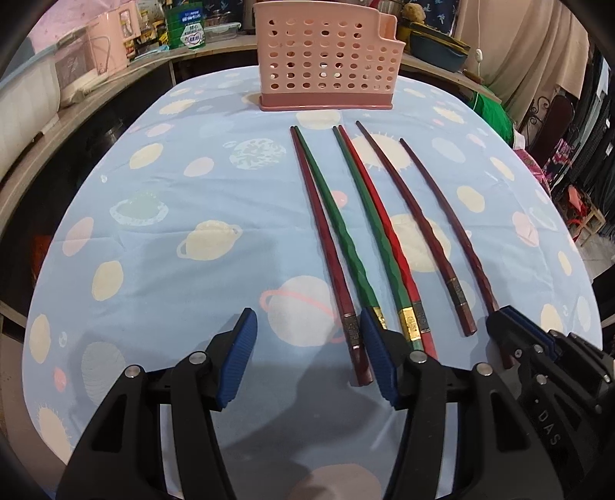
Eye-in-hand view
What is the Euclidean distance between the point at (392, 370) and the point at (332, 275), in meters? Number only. 0.074
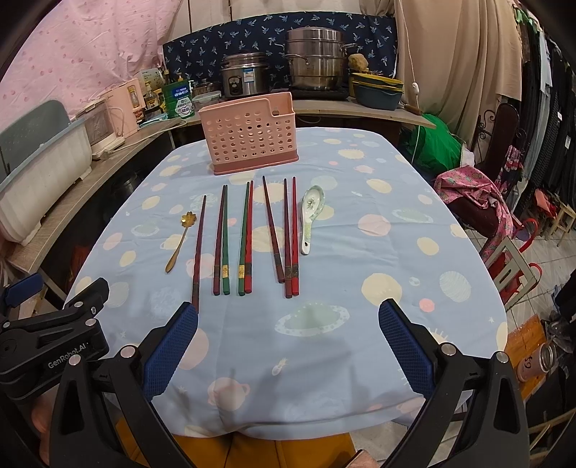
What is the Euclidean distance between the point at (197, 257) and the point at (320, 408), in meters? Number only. 0.235
